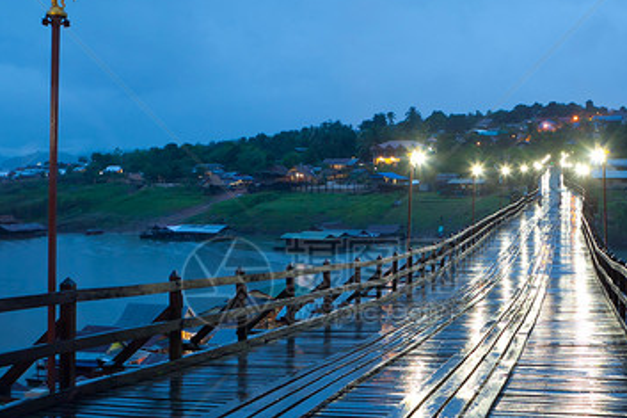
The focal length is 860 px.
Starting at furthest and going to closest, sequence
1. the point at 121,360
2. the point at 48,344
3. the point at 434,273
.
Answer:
1. the point at 434,273
2. the point at 121,360
3. the point at 48,344

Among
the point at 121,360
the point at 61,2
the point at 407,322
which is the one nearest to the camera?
the point at 121,360

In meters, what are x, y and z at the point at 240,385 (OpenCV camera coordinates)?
(-0.80, 1.96, 9.40)

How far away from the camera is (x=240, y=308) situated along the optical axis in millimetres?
12917

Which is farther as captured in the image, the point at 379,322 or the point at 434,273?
the point at 434,273

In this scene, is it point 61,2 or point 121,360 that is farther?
point 61,2

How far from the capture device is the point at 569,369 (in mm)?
10405

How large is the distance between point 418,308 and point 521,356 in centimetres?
741

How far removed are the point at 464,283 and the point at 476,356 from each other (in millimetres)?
14053

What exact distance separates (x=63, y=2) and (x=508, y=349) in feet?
25.1

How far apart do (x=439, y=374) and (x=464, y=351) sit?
84.8 inches

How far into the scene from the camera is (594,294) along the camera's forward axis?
2146cm

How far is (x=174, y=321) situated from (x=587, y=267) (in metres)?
23.6

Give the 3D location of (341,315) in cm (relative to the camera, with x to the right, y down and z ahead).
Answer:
(57, 214, 1698)

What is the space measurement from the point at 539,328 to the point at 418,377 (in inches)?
225

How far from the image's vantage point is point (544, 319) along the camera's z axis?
16342 millimetres

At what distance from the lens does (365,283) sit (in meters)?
19.2

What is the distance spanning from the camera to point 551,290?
22628 mm

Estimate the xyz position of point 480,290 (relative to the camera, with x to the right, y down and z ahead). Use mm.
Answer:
(4494, 2234, 22999)

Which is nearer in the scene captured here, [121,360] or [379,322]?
[121,360]

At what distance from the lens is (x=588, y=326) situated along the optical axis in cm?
1502

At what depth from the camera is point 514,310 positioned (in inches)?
709

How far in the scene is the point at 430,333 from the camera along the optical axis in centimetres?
1432
